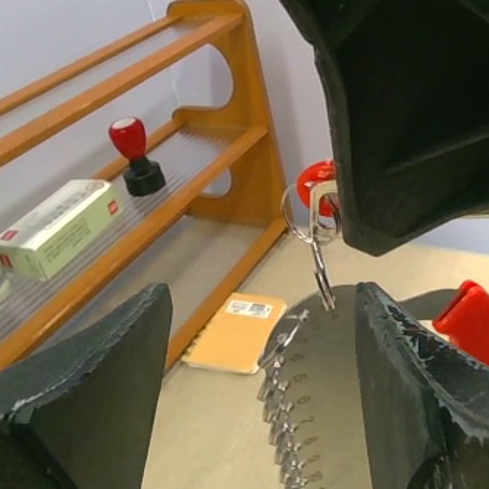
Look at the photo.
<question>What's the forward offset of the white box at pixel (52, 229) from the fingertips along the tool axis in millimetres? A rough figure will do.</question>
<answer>Looking down the gripper's axis, the fingertips are behind the white box by 239 mm.</answer>
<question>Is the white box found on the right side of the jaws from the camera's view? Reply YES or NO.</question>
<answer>NO.</answer>
